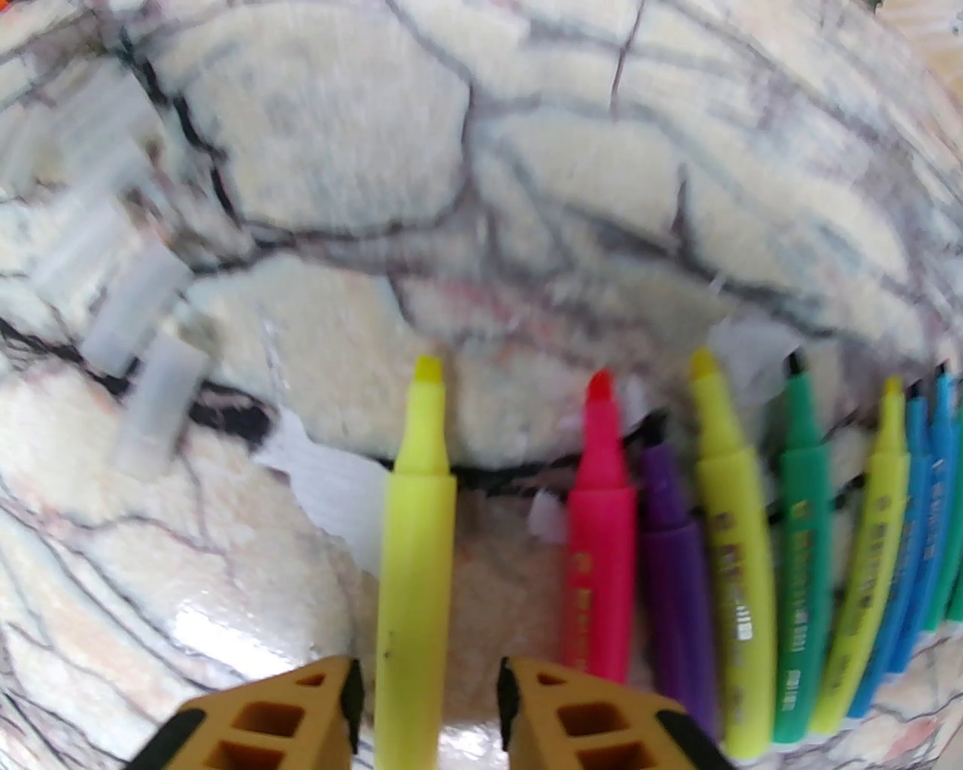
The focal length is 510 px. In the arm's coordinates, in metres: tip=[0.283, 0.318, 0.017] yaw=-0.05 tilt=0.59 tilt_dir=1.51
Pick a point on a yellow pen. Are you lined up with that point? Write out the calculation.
Yellow pen: pixel (413, 526)
Where the gripper would land: (444, 626)
Gap right in the image ≈ -0.006 m
Gap up in the image ≈ 0.023 m
Image right, in the arm's axes = (cos(yaw), sin(yaw)) = (cos(-0.05), sin(-0.05)) = (0.999, -0.050)
Image up, in the arm's axes = (-sin(yaw), cos(yaw)) = (0.050, 0.999)
Move = gap right × image right + gap up × image up = -0.006 × (0.999, -0.050) + 0.023 × (0.050, 0.999) = (-0.005, 0.023) m
New position = tip + move = (0.283, 0.318) + (-0.005, 0.023) = (0.278, 0.341) m
Distance to move = √((-0.005)² + 0.023²) = 0.024 m
Lined up (within 0.02 m)? 0.024 ≥ 0.02, so no
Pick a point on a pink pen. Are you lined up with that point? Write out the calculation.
Pink pen: pixel (603, 489)
Where the gripper would land: (444, 626)
Gap right in the image ≈ 0.034 m
Gap up in the image ≈ 0.029 m
Image right, in the arm's axes = (cos(yaw), sin(yaw)) = (cos(-0.05), sin(-0.05)) = (0.999, -0.050)
Image up, in the arm's axes = (-sin(yaw), cos(yaw)) = (0.050, 0.999)
Move = gap right × image right + gap up × image up = 0.034 × (0.999, -0.050) + 0.029 × (0.050, 0.999) = (0.035, 0.027) m
New position = tip + move = (0.283, 0.318) + (0.035, 0.027) = (0.318, 0.345) m
Distance to move = √(0.035² + 0.027²) = 0.044 m
Lined up (within 0.02 m)? 0.044 ≥ 0.02, so no
